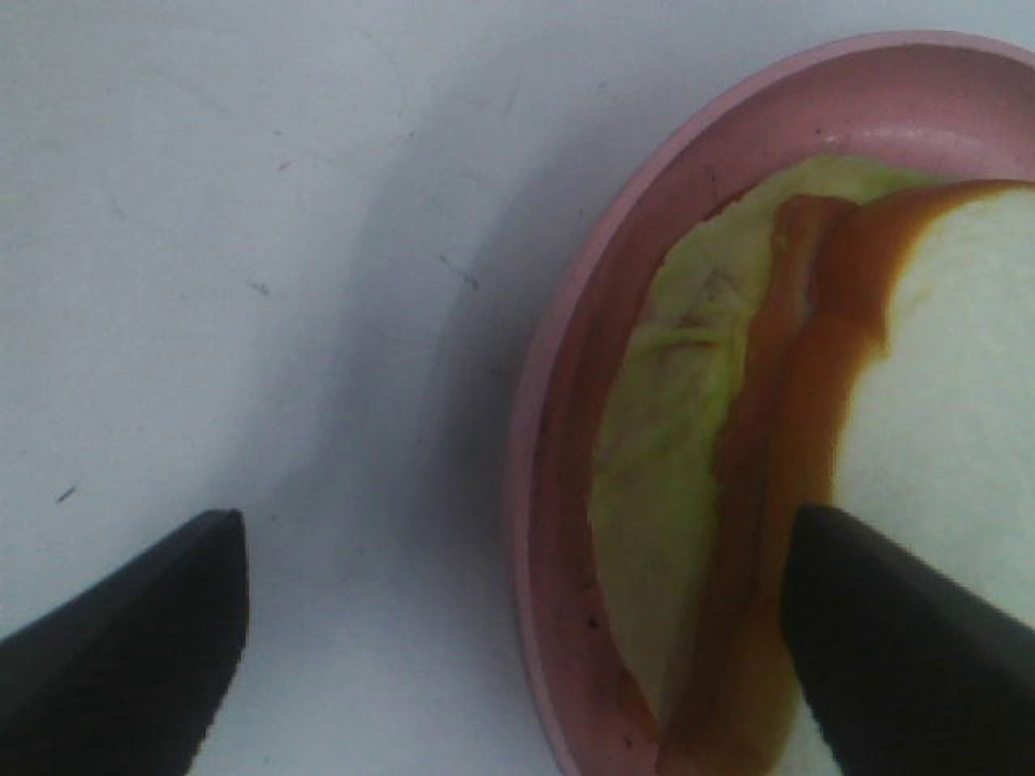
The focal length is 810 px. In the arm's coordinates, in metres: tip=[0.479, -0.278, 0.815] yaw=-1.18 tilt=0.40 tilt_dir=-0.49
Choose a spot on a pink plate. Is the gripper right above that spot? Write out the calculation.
Pink plate: at (929, 101)
Spot straight below the gripper: (425, 469)
Error right in the picture ~ 0.109 m
Error up in the picture ~ 0.083 m
Picture right, in the arm's axes = (cos(yaw), sin(yaw)) = (cos(-1.18), sin(-1.18)) = (0.381, -0.925)
Picture up, in the arm's axes = (-sin(yaw), cos(yaw)) = (0.925, 0.381)
Move = error right * picture right + error up * picture up = 0.109 * (0.381, -0.925) + 0.083 * (0.925, 0.381) = (0.118, -0.069) m
Target = tip + move = (0.479, -0.278) + (0.118, -0.069) = (0.597, -0.347) m
Distance to move = sqrt(0.118**2 + (-0.069)**2) = 0.137 m
Lined up (within 0.02 m)? 0.137 >= 0.02, so no
